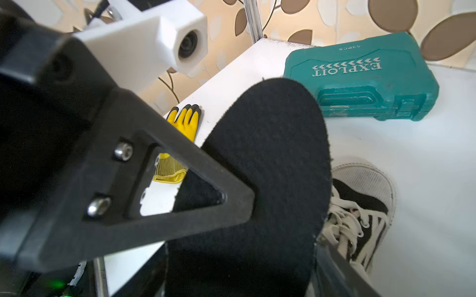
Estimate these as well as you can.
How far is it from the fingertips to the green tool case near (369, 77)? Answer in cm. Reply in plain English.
From the fingertips, the distance to the green tool case near (369, 77) comes to 35 centimeters.

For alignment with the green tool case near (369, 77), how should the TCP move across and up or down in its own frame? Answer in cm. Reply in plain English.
The sideways and vertical offset from the gripper's axis to the green tool case near (369, 77) is 23 centimeters right and 6 centimeters up.

